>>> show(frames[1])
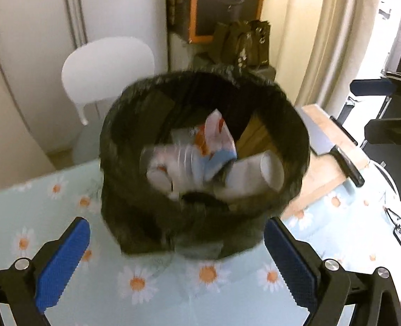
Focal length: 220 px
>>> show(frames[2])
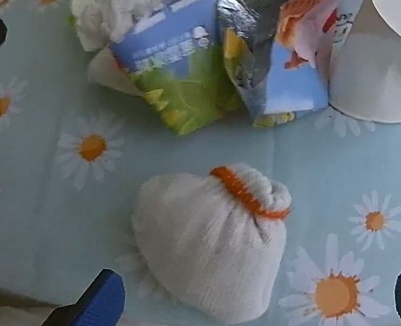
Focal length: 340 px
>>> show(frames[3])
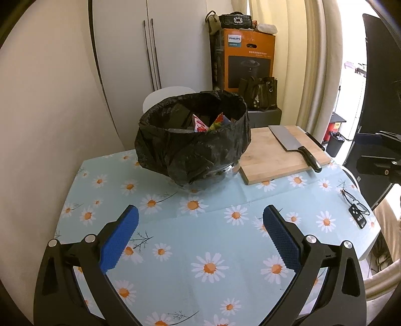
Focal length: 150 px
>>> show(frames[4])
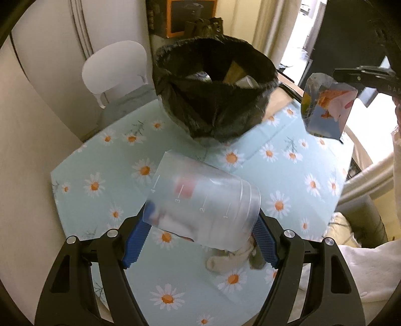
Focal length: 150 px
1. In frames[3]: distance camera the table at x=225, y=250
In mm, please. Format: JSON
{"value_mm": 270}
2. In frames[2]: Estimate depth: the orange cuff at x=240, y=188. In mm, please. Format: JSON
{"value_mm": 165}
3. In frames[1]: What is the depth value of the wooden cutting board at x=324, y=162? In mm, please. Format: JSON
{"value_mm": 443}
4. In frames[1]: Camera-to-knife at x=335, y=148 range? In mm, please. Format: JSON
{"value_mm": 457}
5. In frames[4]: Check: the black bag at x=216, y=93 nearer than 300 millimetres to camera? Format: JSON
{"value": true}
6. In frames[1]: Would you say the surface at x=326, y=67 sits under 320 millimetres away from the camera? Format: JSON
{"value": false}
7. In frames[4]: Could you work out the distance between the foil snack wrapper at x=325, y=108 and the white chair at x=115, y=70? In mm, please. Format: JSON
{"value_mm": 989}
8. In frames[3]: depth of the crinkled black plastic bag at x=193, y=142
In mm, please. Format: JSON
{"value_mm": 254}
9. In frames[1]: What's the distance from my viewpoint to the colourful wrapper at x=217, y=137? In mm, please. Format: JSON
{"value_mm": 307}
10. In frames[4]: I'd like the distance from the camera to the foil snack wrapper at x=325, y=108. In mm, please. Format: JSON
{"value_mm": 145}
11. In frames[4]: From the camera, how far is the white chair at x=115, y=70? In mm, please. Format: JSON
{"value_mm": 694}
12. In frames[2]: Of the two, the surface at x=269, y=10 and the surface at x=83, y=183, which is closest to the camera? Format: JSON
{"value": "surface at x=269, y=10"}
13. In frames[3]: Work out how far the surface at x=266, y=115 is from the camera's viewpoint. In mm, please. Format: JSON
{"value_mm": 1024}
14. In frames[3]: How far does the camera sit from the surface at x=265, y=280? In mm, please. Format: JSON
{"value_mm": 209}
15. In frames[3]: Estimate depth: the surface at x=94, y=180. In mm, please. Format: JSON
{"value_mm": 437}
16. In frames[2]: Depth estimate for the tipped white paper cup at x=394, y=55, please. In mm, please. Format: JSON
{"value_mm": 154}
